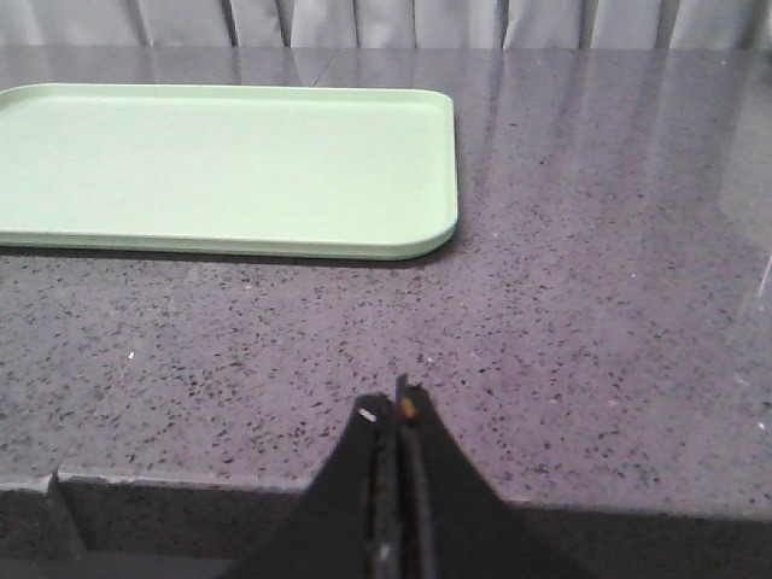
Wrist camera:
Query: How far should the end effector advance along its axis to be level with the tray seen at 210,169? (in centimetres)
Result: Projected onto the approach axis, the distance from the fingertips to the tray seen at 210,169 comes to 28.3 centimetres.
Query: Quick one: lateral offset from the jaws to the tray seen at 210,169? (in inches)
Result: Lining my fingers up with the tray seen at 210,169 takes a sideways move of 4.5 inches to the left.
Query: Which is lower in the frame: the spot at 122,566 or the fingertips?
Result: In the frame, the spot at 122,566 appears lower than the fingertips.
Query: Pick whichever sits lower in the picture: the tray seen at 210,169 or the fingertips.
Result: In the picture, the fingertips appear lower than the tray seen at 210,169.
